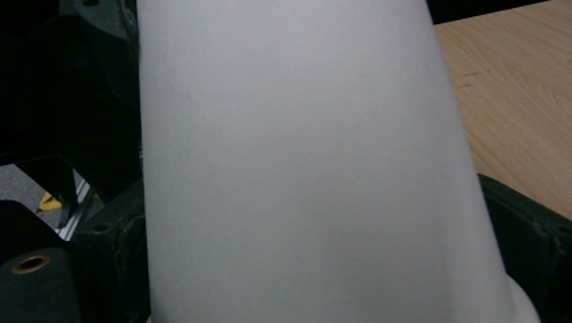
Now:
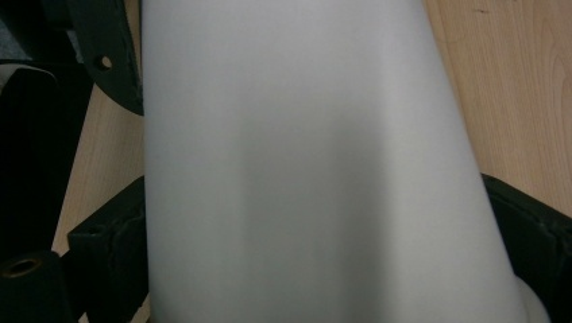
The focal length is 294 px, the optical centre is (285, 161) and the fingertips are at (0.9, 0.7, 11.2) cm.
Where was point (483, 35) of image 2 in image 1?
[477, 99]
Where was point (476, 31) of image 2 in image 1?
[470, 98]
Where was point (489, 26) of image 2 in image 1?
[477, 92]
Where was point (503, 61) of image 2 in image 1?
[506, 109]
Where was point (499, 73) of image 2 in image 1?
[508, 118]
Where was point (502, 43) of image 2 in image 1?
[497, 99]
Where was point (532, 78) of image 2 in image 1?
[541, 113]
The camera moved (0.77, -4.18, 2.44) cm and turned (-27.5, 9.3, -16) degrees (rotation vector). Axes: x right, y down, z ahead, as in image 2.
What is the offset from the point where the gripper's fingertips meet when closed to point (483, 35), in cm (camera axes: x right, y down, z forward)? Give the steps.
In image 1: (477, 99)
Lens distortion: small
Corrected for the turn = (477, 99) rotated by (27.5, -9.3, 16) degrees = (474, 0)
Parallax in y = 0 - 35 = -35 px
Pixels from centre = 0 - 161 = -161 px
Depth = (focal length * move down - pixels from centre * move ahead) / parallax = (294 * (-4.18) - (-161) * 2.44) / (-35) = (-1228.92 - (-392.84)) / (-35) = -836.08 / (-35) = 23.9 cm
Right of the camera: about 16.3 cm
Down from the camera: about -10.3 cm
Offset = (right, down, depth) - fingertips = (16.3, -10.3, 23.9) - (0.9, 0.7, 11.2) = (15.4, -11.0, 12.7) cm
Between the fingers? no
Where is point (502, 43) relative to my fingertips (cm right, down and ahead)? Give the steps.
In image 1: (497, 99)
Lens distortion: small
Corrected for the turn = (497, 99) rotated by (27.5, -9.3, 16) degrees = (491, 7)
Parallax in y = 7 - 43 = -36 px
Pixels from centre = 7 - 161 = -154 px
Depth = (focal length * move down - pixels from centre * move ahead) / parallax = (294 * (-4.18) - (-154) * 2.44) / (-36) = (-1228.92 - (-375.76)) / (-36) = -853.16 / (-36) = 23.7 cm
Right of the camera: about 17.7 cm
Down from the camera: about -9.6 cm
Offset = (right, down, depth) - fingertips = (17.7, -9.6, 23.7) - (0.9, 0.7, 11.2) = (16.8, -10.3, 12.5) cm
Between the fingers? no
